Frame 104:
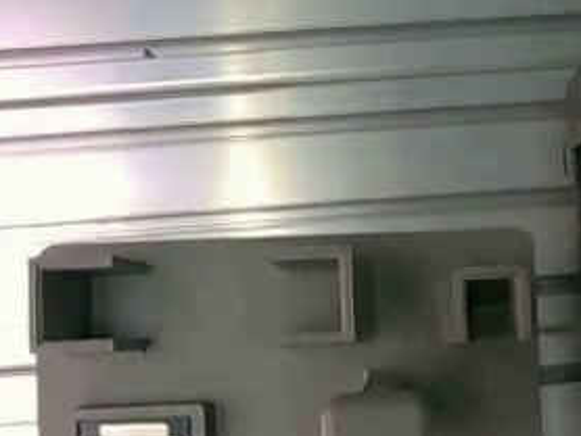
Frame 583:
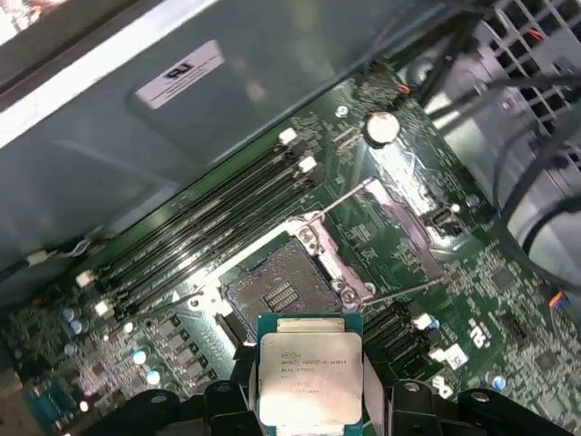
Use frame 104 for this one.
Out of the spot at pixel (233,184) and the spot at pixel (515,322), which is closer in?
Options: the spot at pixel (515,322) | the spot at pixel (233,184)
the spot at pixel (515,322)
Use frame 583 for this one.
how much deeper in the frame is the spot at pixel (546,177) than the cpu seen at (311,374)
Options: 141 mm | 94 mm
94 mm
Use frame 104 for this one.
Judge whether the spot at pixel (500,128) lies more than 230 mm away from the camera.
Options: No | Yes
Yes
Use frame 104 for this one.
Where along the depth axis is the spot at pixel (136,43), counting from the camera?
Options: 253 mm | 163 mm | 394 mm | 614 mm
394 mm
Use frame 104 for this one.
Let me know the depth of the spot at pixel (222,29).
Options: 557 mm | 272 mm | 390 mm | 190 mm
390 mm
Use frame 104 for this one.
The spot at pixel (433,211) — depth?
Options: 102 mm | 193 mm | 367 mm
367 mm
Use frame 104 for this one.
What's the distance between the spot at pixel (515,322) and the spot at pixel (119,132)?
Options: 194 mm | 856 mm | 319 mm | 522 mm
194 mm
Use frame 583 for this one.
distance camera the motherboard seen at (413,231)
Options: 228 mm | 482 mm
228 mm
